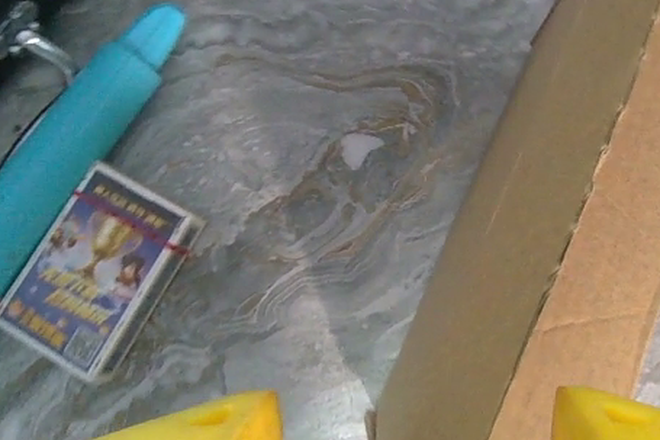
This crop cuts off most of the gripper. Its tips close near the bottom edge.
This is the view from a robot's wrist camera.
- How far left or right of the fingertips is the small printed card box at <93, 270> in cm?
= left 15.0
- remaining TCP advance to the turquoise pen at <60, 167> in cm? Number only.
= 18.1
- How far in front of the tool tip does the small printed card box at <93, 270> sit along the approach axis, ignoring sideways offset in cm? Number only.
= 15.7
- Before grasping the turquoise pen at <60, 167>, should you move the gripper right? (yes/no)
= no
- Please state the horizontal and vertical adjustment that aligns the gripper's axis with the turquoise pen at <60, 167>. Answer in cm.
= left 16.9 and down 2.8
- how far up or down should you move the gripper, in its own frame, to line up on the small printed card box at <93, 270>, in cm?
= down 7.1
